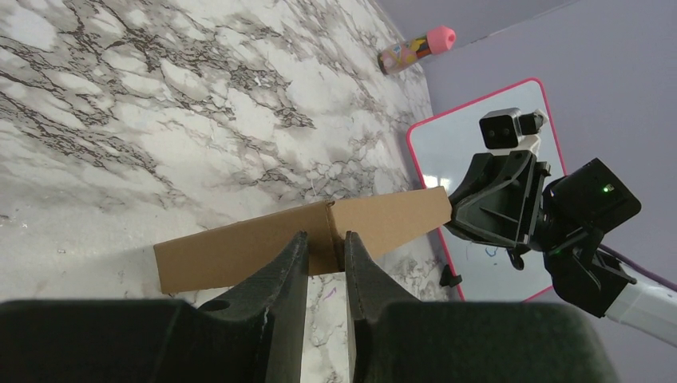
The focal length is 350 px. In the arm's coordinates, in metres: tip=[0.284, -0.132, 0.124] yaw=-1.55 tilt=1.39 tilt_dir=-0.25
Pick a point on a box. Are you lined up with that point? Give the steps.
Box: pixel (207, 259)
Where the gripper would land if lowered straight down: (238, 254)
Error right in the image ≈ -0.002 m
Error up in the image ≈ 0.000 m
Image right, in the arm's axes = (cos(yaw), sin(yaw)) = (cos(-1.55), sin(-1.55)) = (0.021, -1.000)
Image up, in the arm's axes = (-sin(yaw), cos(yaw)) = (1.000, 0.021)
Move = error right × image right + error up × image up = -0.002 × (0.021, -1.000) + 0.000 × (1.000, 0.021) = (0.000, 0.002) m
Target = tip + move = (0.284, -0.132) + (0.000, 0.002) = (0.284, -0.130) m
Distance to move = √(0.000² + 0.002²) = 0.002 m
Lined up (within 0.02 m)? 0.002 < 0.02, so yes
